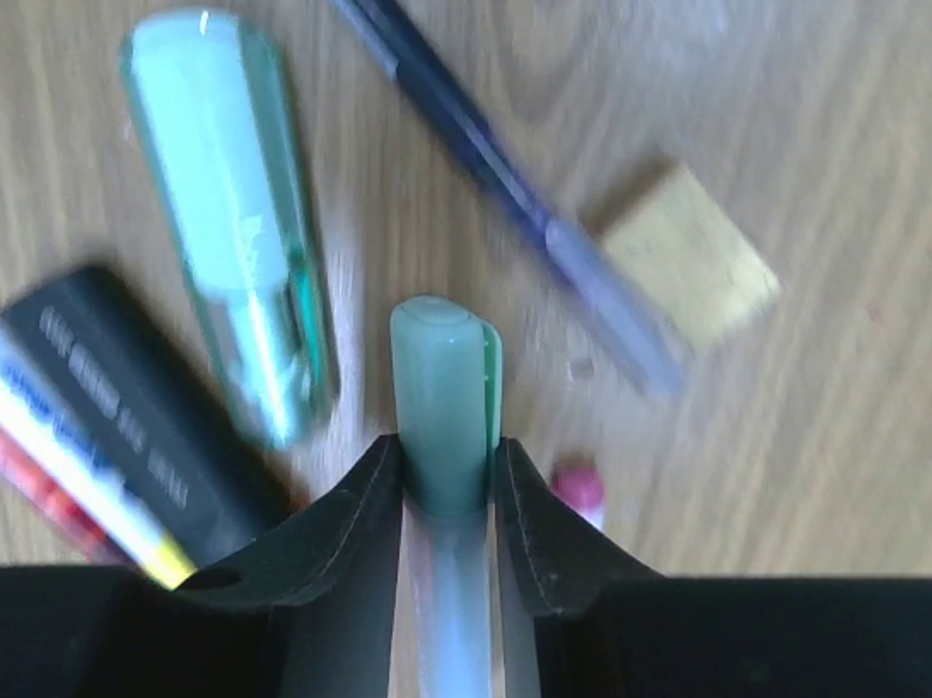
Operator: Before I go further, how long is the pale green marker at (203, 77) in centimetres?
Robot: Approximately 8 centimetres
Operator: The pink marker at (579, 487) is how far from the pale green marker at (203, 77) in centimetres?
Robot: Approximately 11 centimetres
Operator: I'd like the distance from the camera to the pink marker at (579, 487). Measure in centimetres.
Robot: Approximately 16 centimetres
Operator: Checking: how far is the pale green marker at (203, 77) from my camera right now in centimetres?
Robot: Approximately 11 centimetres
